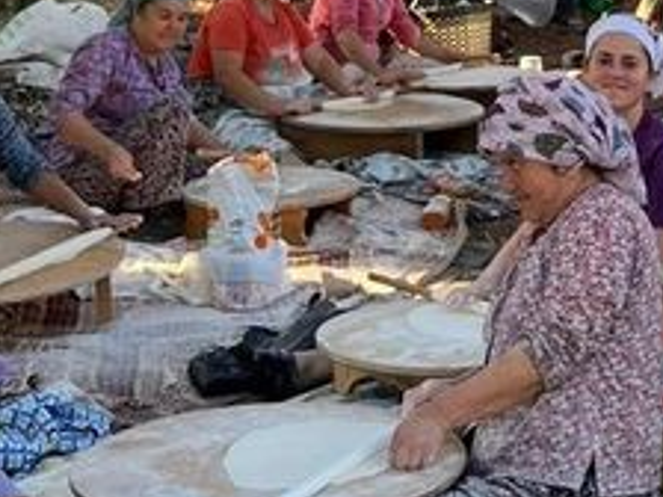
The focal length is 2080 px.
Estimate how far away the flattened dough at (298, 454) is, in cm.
421.9
